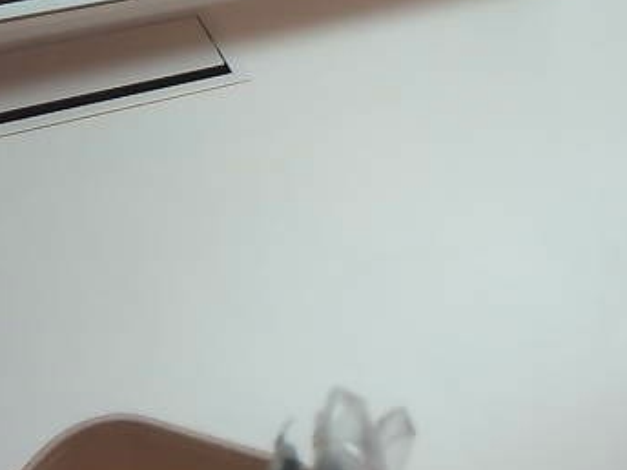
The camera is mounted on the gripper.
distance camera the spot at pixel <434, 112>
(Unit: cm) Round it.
65 centimeters
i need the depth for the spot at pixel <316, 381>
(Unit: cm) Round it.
48 centimeters
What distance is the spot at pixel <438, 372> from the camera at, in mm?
487 millimeters
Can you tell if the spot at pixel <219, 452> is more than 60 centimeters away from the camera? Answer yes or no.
No
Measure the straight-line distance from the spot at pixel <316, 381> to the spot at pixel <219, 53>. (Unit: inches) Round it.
13 inches
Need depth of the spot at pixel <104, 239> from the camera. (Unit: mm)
558 millimeters
